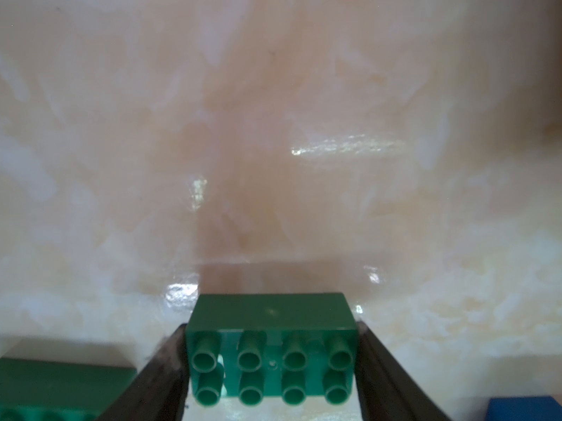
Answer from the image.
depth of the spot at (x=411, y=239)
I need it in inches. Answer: 4
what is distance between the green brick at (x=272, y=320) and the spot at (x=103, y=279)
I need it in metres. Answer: 0.08
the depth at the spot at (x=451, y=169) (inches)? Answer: 4
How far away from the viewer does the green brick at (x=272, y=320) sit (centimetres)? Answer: 9
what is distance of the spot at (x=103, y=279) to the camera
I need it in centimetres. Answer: 10
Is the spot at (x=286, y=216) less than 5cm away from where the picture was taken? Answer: No.
